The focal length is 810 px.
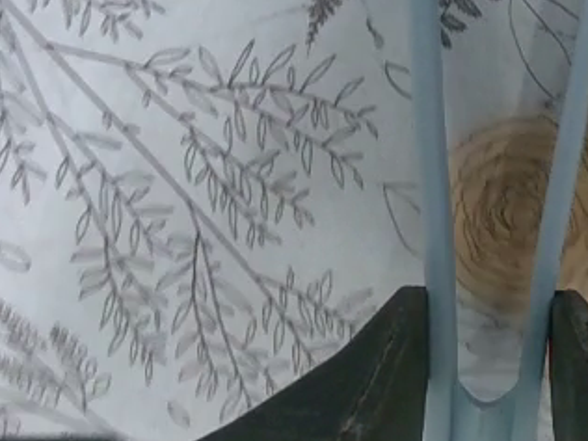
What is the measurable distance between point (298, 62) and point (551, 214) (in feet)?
0.190

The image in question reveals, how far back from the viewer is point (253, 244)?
170mm

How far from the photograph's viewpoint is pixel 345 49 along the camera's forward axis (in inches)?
6.27

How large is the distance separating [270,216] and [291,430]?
3.41 inches

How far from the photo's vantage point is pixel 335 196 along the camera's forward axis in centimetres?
16.4

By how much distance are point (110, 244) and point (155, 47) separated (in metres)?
0.041

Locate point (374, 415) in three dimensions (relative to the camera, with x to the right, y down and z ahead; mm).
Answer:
(9, 21, 87)

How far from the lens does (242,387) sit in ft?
0.575

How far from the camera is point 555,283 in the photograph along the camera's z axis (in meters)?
0.150

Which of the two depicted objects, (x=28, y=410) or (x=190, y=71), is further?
(x=28, y=410)

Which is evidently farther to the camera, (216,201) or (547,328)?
(216,201)

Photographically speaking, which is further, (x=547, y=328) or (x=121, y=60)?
(x=121, y=60)

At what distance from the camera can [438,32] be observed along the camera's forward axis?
152mm

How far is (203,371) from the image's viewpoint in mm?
177

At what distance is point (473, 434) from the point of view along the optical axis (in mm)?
156

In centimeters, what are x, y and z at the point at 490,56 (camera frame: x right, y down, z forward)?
(3.7, -3.2, 15.1)

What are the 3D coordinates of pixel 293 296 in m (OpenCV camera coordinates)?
(0.000, 0.016, 0.169)

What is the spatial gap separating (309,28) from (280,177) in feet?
0.098

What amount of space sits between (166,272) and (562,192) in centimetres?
8.3

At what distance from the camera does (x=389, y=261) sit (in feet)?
0.534

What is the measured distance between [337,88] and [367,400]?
0.083m
